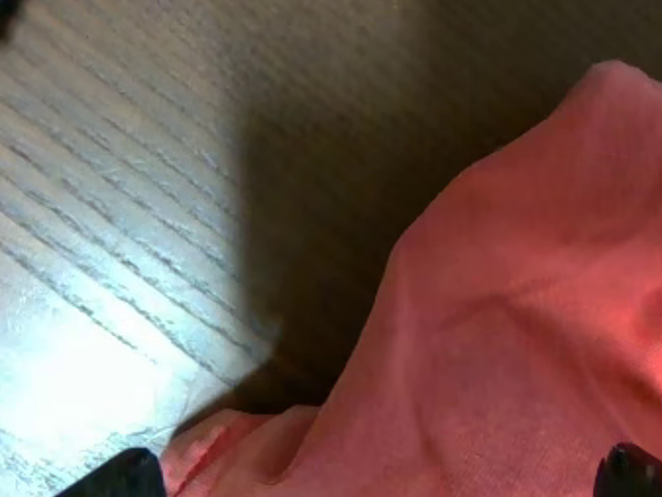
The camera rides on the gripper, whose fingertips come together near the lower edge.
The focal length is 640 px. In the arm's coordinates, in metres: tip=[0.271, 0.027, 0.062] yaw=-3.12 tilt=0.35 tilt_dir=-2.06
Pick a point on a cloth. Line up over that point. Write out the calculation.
Cloth: pixel (615, 305)
Going straight down, the gripper lands at: (328, 338)
Offset right in the picture: about 0.064 m
Offset up in the picture: about 0.014 m
Picture right, in the arm's axes = (cos(yaw), sin(yaw)) = (cos(-3.12), sin(-3.12)) = (-1.000, -0.022)
Picture up, in the arm's axes = (-sin(yaw), cos(yaw)) = (0.022, -1.000)
Move = offset right * picture right + offset up * picture up = 0.064 * (-1.000, -0.022) + 0.014 * (0.022, -1.000) = (-0.064, -0.015) m
Target = tip + move = (0.271, 0.027) + (-0.064, -0.015) = (0.207, 0.012) m
Length of the move = sqrt((-0.064)^2 + (-0.015)^2) = 0.066 m
Lined up before moving (within 0.02 m)? 0.066 >= 0.02, so no
